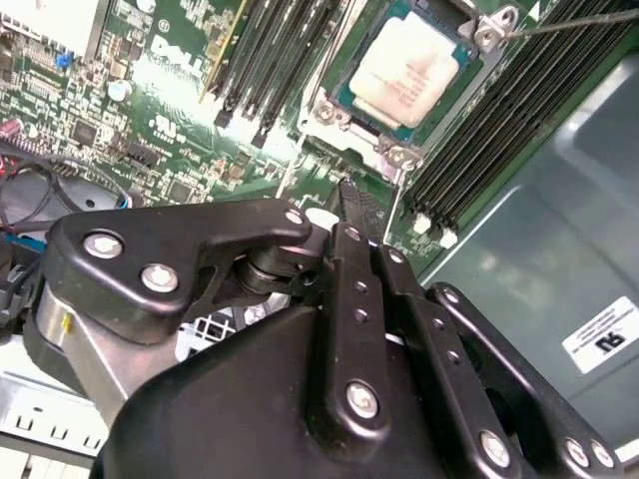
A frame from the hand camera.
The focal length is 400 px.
Q: How far do you reckon the thin metal socket lever @ column 576, row 24 is from the cpu @ column 404, row 73?
A: 7.1 centimetres
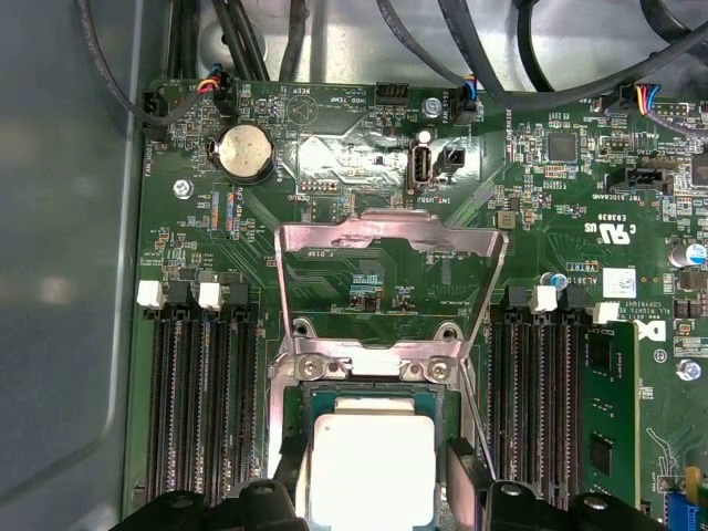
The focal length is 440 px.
Q: How far do you reckon the round coin battery @ column 245, row 151 is from the cpu @ column 371, row 466?
A: 12.1 centimetres
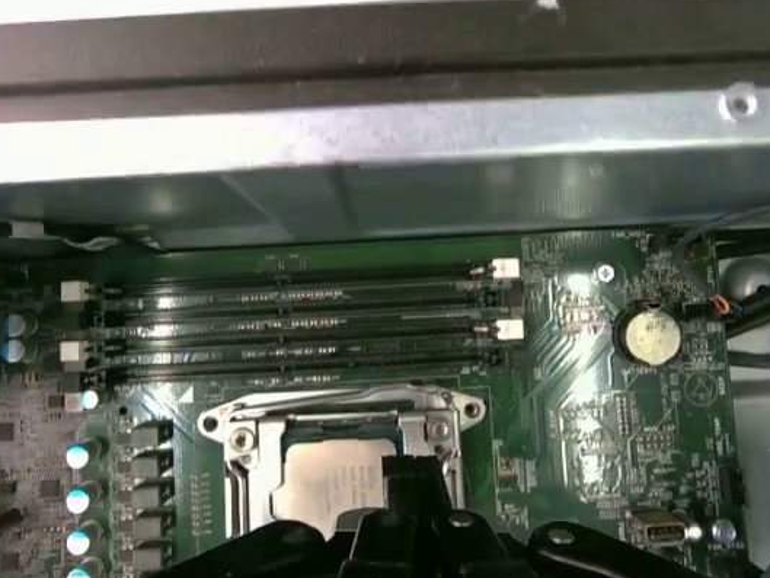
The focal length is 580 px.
Q: How far do you reckon the cpu @ column 331, row 488 is from the round coin battery @ column 647, row 332?
A: 12.4 centimetres
